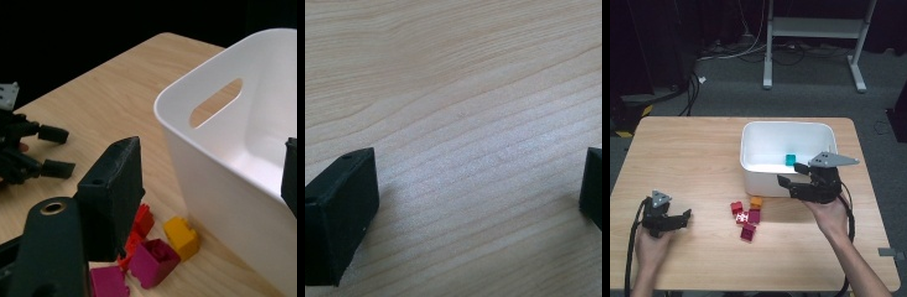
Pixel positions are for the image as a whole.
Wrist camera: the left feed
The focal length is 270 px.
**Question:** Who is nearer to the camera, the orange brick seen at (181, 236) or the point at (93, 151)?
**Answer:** The closer one is the orange brick seen at (181, 236).

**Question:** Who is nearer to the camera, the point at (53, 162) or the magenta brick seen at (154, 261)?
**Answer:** The closer one is the magenta brick seen at (154, 261).

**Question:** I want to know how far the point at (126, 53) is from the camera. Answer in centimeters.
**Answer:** About 64.1 cm.

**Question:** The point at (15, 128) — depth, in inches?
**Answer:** Roughly 15.7 in from the viewpoint.

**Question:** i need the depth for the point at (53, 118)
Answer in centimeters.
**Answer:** About 51.6 cm.

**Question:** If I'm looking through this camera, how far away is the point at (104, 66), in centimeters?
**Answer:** Its depth is about 62.0 cm.

